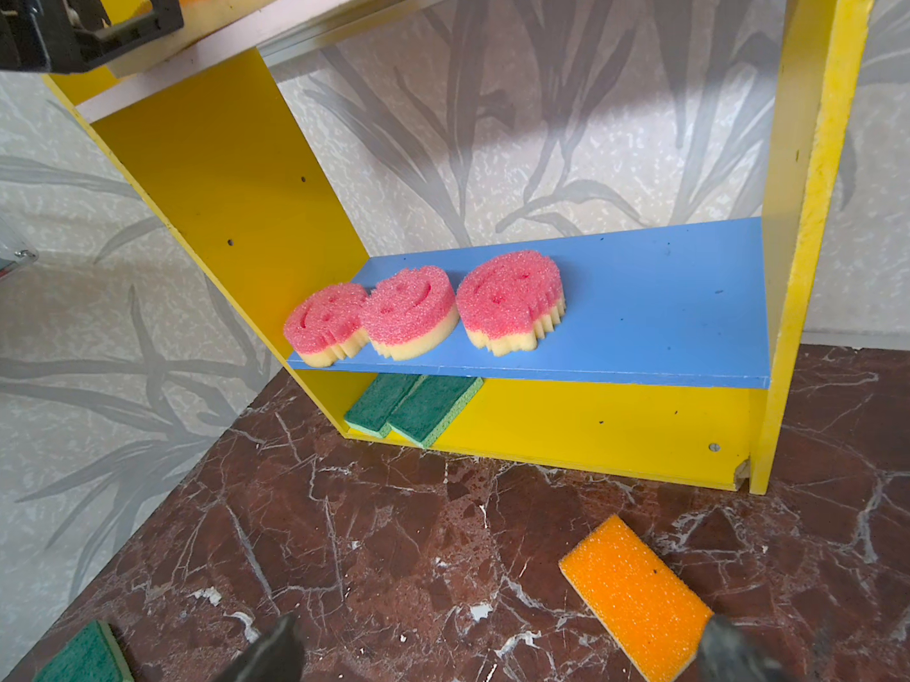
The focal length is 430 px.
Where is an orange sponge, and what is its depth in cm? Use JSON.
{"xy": [637, 597], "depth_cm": 35.3}
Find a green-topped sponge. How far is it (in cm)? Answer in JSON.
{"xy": [367, 418], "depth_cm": 58.0}
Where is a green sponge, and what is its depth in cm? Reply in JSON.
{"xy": [85, 679], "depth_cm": 46.5}
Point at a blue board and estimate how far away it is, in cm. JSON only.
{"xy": [667, 302], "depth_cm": 37.7}
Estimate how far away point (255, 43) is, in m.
0.251
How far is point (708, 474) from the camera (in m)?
0.408
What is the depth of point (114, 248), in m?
0.624
